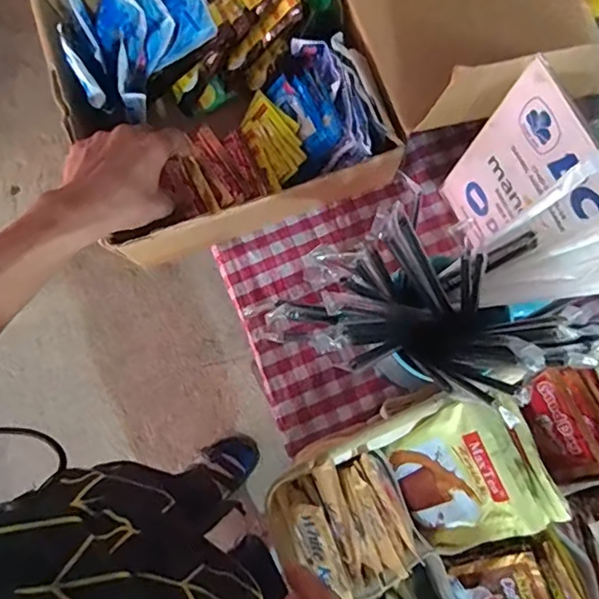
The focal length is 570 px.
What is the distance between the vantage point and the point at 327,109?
505mm

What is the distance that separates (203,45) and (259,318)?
26.9 centimetres

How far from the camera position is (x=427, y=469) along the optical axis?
434mm

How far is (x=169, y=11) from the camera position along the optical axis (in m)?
0.541

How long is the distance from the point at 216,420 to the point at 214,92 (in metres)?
0.936

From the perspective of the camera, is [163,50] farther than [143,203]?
Yes

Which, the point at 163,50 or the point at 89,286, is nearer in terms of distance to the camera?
the point at 163,50

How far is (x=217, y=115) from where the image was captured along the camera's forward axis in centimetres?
58.8

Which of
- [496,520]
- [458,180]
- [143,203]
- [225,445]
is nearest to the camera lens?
[496,520]

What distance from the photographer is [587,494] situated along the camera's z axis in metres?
0.444

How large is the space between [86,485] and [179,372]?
93.0 centimetres

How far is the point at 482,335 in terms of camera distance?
1.276 ft

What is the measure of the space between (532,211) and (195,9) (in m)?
0.397

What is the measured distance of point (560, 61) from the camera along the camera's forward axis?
443mm

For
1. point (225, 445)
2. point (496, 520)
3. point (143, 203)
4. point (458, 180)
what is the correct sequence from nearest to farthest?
point (496, 520)
point (143, 203)
point (458, 180)
point (225, 445)

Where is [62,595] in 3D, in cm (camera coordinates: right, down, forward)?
(-15.3, 19.0, 38.8)

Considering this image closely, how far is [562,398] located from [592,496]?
0.075 m

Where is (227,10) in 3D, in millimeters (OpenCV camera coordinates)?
(-69, -279, 539)

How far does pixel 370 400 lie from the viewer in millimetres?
527

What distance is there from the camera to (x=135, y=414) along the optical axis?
1392 millimetres

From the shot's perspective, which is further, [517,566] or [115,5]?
[115,5]

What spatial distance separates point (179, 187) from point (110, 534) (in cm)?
29.7

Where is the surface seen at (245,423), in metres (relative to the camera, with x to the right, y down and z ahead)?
(-0.124, 0.282, 1.350)
